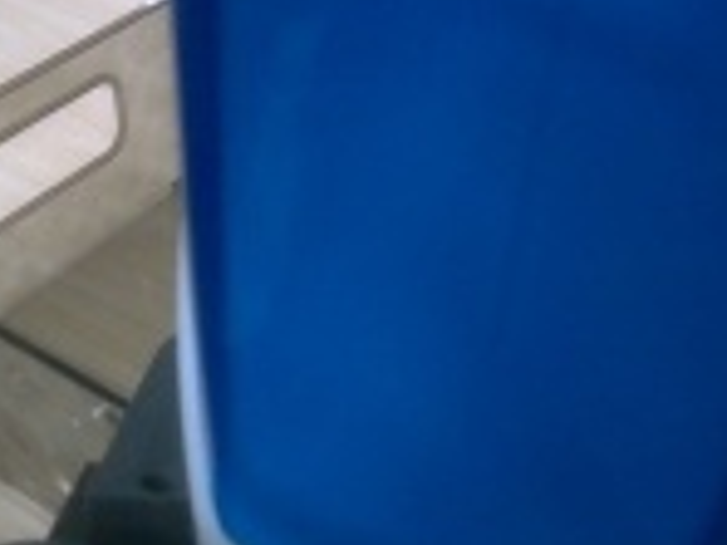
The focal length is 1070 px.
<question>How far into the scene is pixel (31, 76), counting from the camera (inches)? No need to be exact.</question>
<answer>~13 in</answer>
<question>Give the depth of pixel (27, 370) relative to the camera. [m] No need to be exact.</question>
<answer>~0.25 m</answer>
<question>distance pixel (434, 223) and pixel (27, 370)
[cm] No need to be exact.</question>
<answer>~21 cm</answer>
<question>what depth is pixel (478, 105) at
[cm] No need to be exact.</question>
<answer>~5 cm</answer>
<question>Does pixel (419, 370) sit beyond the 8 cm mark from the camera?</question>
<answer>no</answer>
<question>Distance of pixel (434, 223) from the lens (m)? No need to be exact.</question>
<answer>~0.05 m</answer>
